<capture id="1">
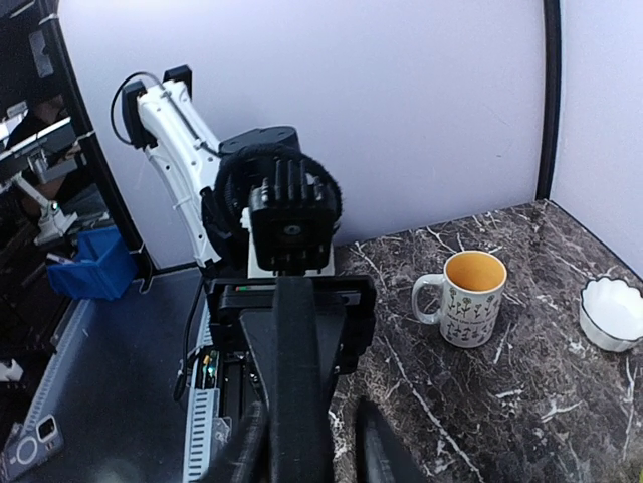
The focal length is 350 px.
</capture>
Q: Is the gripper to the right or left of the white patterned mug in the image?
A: left
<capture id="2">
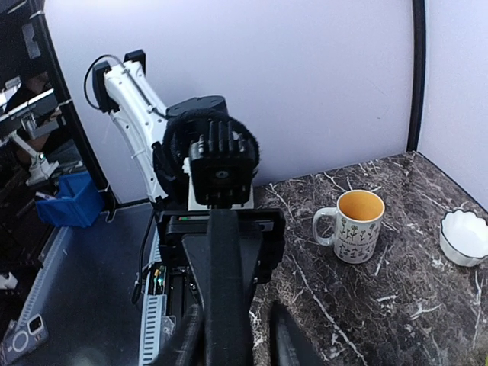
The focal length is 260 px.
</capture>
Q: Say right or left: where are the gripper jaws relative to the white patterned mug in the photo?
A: left
